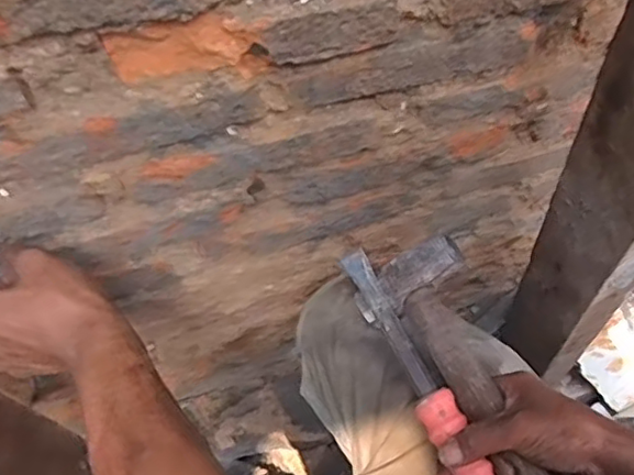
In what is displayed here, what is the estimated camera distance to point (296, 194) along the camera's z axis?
590 millimetres

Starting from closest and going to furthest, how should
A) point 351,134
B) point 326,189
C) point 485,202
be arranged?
point 351,134
point 326,189
point 485,202

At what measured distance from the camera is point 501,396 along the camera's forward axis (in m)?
0.482

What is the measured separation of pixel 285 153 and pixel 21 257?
195 millimetres

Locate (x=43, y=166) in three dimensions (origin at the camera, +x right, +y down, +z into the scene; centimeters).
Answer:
(-17.8, -4.8, 48.4)

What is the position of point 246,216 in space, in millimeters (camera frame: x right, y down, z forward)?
(-59, -19, 609)

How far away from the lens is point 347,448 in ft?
1.955

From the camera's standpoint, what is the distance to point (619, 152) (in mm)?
392

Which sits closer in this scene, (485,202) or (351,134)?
(351,134)

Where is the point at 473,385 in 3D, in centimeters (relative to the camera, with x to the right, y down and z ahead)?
(12.2, 11.5, 49.2)

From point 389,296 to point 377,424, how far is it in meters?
0.113

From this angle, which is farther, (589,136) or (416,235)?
(416,235)

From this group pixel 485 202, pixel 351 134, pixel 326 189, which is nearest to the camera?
pixel 351 134

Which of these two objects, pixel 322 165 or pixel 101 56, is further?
pixel 322 165

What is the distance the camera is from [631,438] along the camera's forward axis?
430mm

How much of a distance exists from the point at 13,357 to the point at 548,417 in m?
0.368

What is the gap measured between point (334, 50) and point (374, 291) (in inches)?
8.07

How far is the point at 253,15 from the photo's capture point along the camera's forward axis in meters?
0.411

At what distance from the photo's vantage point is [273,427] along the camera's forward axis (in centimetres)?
81.3

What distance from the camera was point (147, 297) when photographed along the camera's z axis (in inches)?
26.39

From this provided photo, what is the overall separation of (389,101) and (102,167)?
0.216m

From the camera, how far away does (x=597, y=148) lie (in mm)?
424

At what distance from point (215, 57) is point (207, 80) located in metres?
0.021
